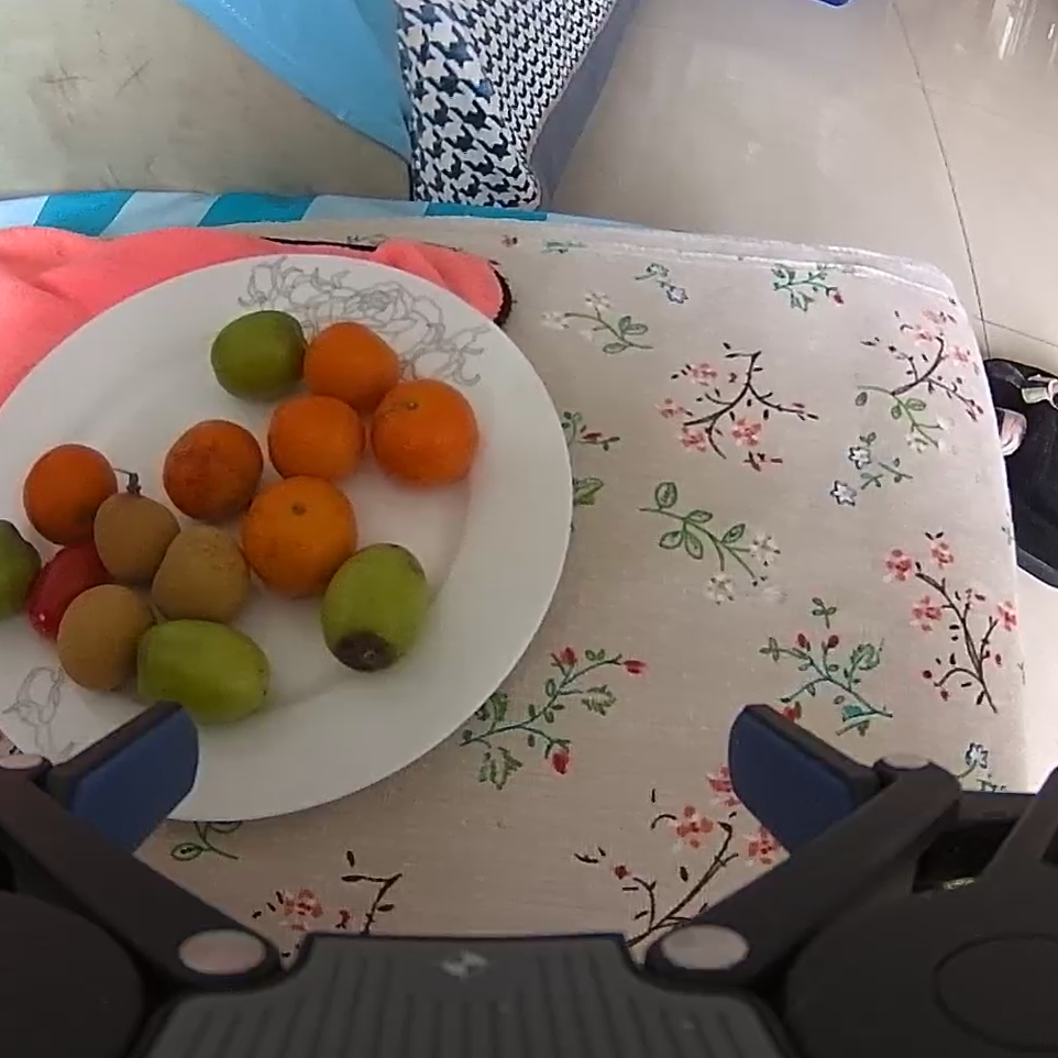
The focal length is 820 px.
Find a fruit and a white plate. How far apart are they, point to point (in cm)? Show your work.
Fruit: pixel (263, 510), depth ~ 22.5 cm
White plate: pixel (474, 572), depth ~ 23.3 cm
Gap in the image plane ~ 6.2 cm
Depth gap = 23.3 - 22.5 = 0.8 cm
Distance = sqrt(gap in the image plane**2 + depth gap**2) = sqrt(6.2**2 + 0.8**2) = 6.3 cm
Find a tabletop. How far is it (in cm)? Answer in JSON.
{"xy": [780, 484], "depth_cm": 26.2}
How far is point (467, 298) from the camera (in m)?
0.295
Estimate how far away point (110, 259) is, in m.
0.310
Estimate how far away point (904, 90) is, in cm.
106.6
